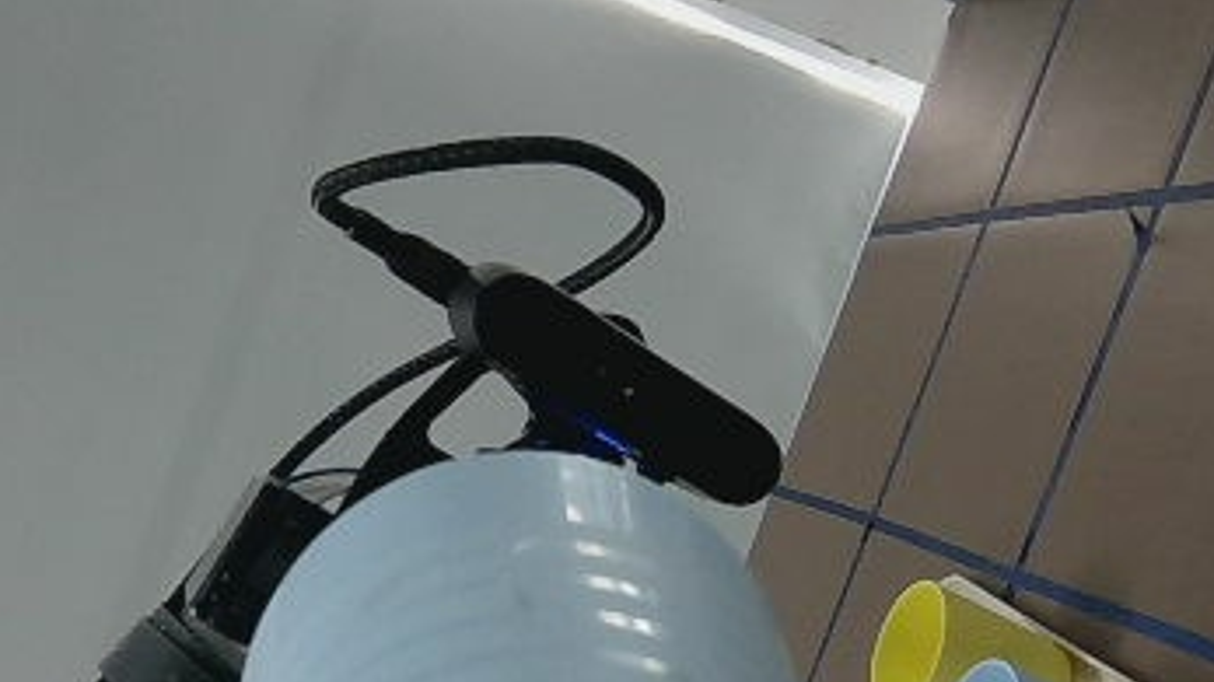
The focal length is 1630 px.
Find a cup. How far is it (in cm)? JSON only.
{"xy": [939, 631], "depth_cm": 85.7}
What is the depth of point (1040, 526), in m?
0.954
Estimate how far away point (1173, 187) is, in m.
0.943
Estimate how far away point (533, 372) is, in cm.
37.9
